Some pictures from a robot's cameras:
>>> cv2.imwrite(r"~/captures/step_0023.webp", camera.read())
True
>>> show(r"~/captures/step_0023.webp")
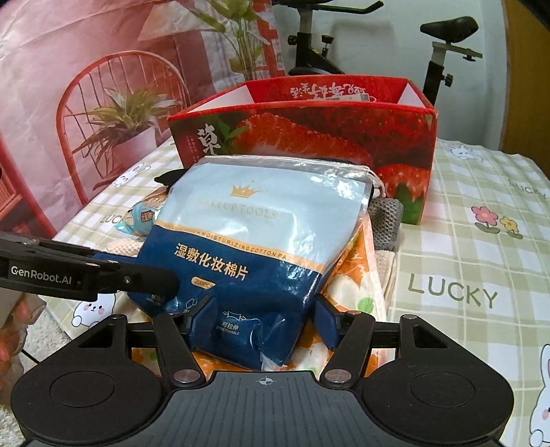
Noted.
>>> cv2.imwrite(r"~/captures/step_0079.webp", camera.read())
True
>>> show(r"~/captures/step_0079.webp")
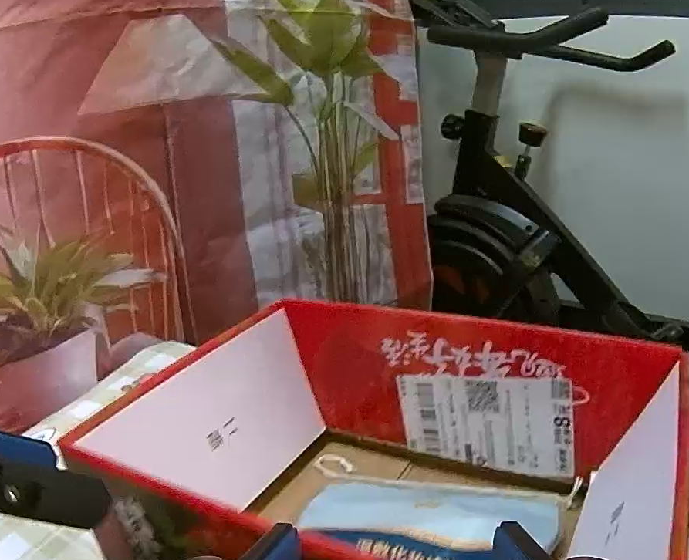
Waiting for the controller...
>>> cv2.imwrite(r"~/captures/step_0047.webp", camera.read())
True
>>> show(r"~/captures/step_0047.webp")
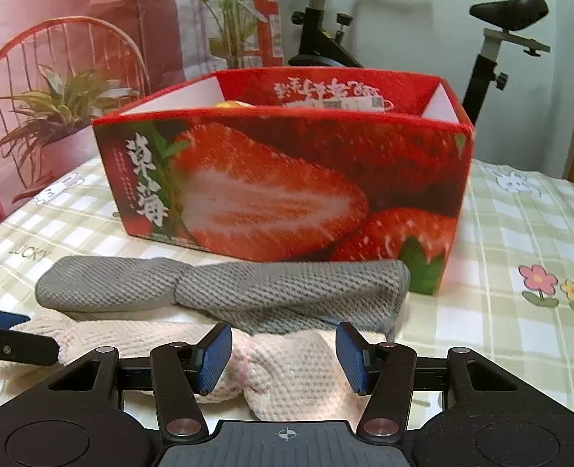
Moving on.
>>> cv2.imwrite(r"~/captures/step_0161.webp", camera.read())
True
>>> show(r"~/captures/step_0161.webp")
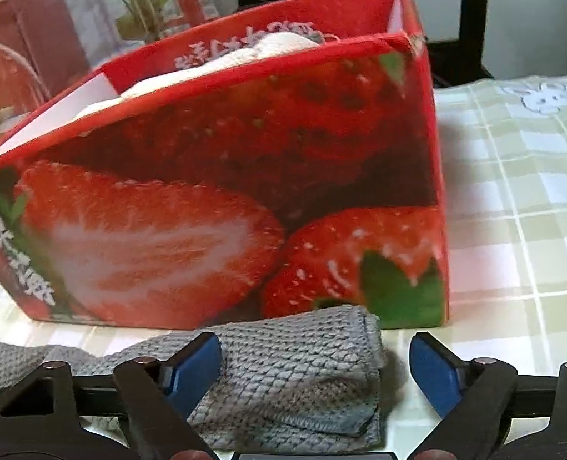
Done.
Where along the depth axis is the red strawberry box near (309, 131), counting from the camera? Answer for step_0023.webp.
232 millimeters
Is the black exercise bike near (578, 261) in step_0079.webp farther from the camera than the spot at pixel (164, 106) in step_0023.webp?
yep
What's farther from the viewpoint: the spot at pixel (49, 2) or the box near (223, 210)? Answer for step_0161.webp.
the spot at pixel (49, 2)
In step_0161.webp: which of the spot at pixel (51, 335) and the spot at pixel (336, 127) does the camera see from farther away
the spot at pixel (51, 335)
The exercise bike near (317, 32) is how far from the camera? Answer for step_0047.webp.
1005 millimeters
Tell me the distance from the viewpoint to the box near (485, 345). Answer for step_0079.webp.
384 millimeters
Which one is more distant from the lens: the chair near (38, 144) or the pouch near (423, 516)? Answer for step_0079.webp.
the chair
